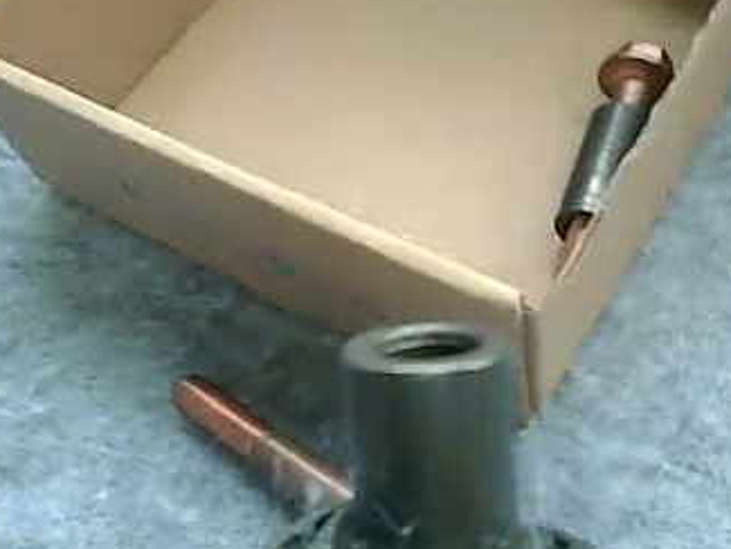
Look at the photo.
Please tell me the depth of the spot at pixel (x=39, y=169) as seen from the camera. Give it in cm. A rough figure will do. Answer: Approximately 28 cm
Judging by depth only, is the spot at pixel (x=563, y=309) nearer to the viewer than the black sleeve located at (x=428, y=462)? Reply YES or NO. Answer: NO
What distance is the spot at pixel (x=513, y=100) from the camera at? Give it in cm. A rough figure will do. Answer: Approximately 28 cm
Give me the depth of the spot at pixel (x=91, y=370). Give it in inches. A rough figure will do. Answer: Approximately 10 in
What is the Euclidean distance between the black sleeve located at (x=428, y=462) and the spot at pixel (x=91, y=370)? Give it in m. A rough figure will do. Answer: Approximately 0.18 m
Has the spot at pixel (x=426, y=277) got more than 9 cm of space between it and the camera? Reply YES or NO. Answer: YES
